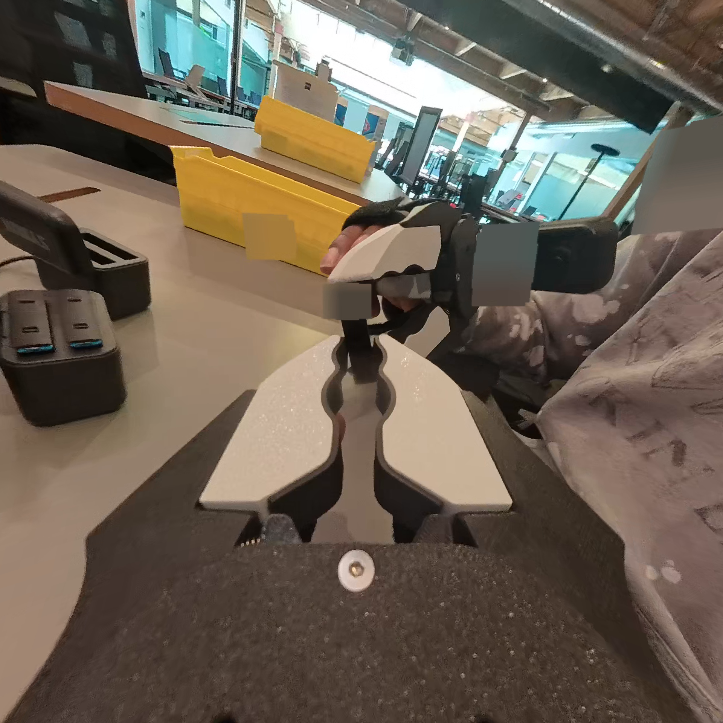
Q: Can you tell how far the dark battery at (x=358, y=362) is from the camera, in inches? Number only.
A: 5.2
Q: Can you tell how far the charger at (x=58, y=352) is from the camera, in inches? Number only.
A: 6.4
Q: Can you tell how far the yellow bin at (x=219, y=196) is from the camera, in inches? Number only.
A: 17.0
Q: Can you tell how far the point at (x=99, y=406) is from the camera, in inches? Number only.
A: 7.4
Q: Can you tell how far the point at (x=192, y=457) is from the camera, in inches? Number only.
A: 2.8
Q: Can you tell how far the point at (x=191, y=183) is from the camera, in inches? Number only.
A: 16.8
